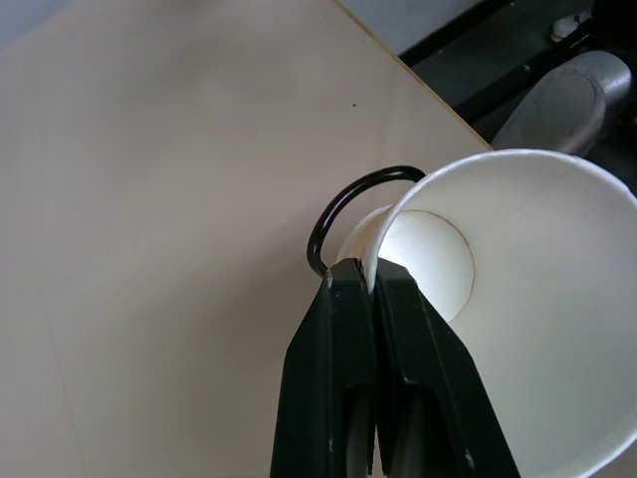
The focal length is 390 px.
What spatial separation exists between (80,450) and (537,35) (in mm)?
1167

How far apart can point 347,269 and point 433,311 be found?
0.02 metres

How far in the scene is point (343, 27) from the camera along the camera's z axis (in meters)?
0.36

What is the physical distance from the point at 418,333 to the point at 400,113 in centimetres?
28.5

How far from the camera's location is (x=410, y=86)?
1.061ft

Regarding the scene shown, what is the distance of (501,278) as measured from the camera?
13.9cm

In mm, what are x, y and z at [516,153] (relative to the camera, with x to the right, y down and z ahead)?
(40, -17, 78)

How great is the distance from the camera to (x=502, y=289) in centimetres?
13.9

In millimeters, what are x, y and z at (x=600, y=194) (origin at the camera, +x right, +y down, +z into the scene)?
(59, -10, 80)

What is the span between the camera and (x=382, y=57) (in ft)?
1.11

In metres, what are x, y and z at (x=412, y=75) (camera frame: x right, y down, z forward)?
(0.078, -0.138, 0.326)

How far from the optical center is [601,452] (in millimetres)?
78

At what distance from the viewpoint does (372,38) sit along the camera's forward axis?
1.136 ft

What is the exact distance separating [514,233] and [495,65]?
1.00m

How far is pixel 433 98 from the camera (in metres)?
0.32

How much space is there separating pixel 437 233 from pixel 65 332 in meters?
0.34

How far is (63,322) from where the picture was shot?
0.34m
